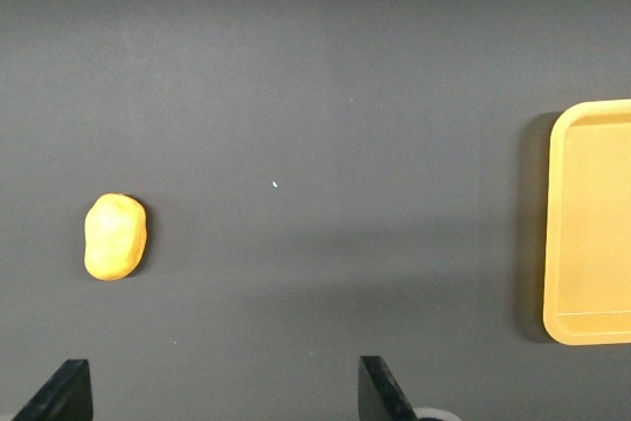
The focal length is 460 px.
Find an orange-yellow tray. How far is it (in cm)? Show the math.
Position in the image: (587, 273)
Endpoints: (587, 103), (587, 343)
Size in pixels = 343 - 103 = 240 px
Real size ~ 25.9 cm
Depth = focal length * real size / size in pixels = 460 * 25.9 / 240 = 49.6 cm
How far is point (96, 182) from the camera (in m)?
0.514
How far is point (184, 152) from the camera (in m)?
0.507
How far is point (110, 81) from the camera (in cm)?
49.5
